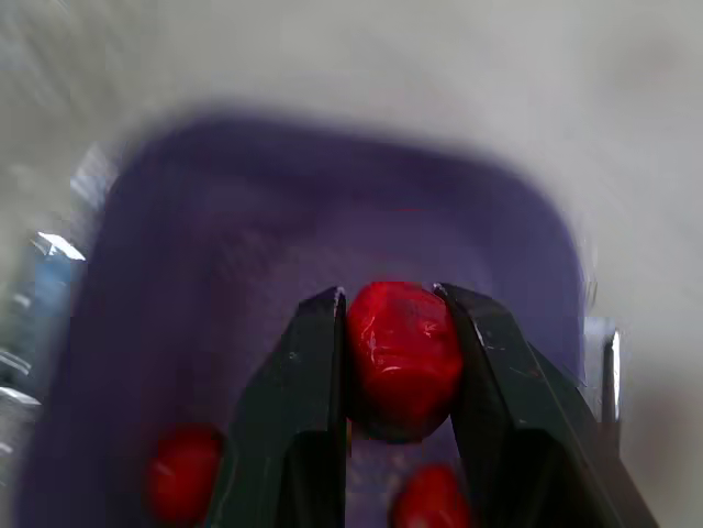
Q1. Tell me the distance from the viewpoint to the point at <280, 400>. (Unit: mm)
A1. 62 millimetres

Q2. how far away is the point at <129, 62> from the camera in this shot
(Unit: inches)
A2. 8.8 inches

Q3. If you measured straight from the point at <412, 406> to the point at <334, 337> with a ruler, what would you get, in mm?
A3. 17 millimetres

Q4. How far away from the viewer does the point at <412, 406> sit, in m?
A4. 0.071 metres

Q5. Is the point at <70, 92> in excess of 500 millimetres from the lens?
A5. no

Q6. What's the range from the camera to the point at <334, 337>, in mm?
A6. 72 millimetres

